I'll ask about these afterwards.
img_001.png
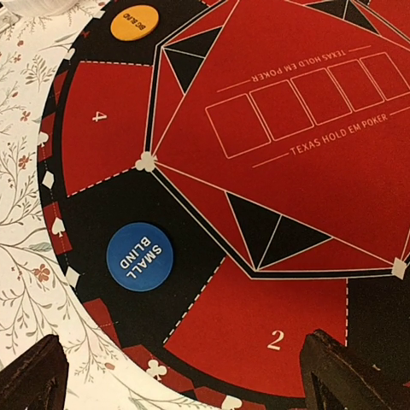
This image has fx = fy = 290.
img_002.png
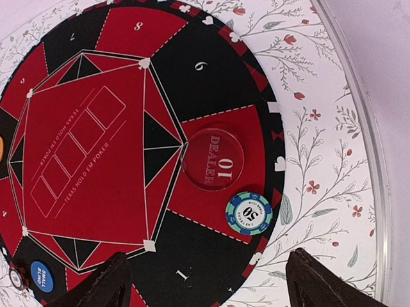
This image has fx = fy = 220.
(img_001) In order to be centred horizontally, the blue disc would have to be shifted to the right.
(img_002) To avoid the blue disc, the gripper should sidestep right.
